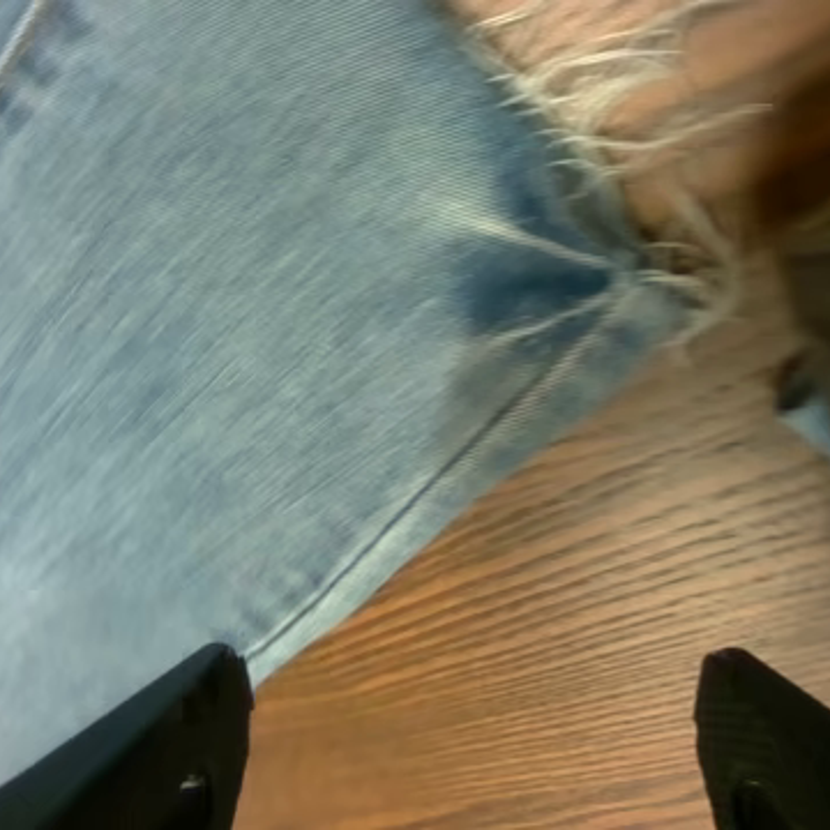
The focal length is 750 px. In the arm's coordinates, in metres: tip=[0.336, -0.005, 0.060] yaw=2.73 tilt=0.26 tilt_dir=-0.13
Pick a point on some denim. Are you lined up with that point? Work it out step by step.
Denim: pixel (229, 291)
Spot straight below the gripper: (555, 427)
Offset right in the picture ≈ -0.071 m
Offset up in the picture ≈ 0.023 m
Picture right, in the arm's axes = (cos(yaw), sin(yaw)) = (cos(2.73), sin(2.73)) = (-0.916, 0.400)
Picture up, in the arm's axes = (-sin(yaw), cos(yaw)) = (-0.400, -0.916)
Move = offset right × picture right + offset up × picture up = -0.071 × (-0.916, 0.400) + 0.023 × (-0.400, -0.916) = (0.056, -0.049) m
Target = tip + move = (0.336, -0.005) + (0.056, -0.049) = (0.392, -0.054) m
Distance to move = √(0.056² + (-0.049)²) = 0.074 m
Lined up (within 0.02 m)? 0.074 ≥ 0.02, so no
